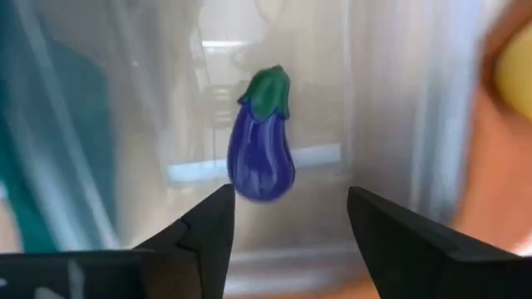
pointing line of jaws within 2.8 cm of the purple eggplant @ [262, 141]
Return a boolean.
True
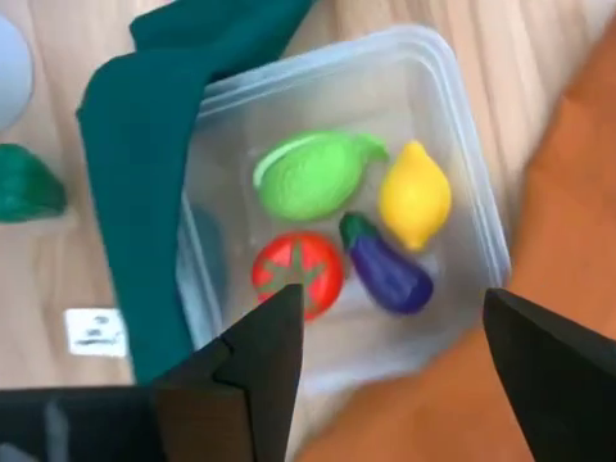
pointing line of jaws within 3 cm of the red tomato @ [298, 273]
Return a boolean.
False
